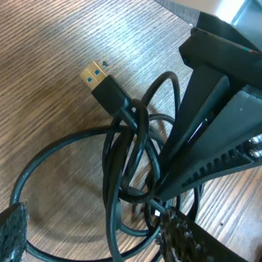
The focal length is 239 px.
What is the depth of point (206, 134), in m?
0.123
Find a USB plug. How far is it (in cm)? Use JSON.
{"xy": [99, 79], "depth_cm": 13.5}
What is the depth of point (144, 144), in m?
0.132
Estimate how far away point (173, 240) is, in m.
0.085
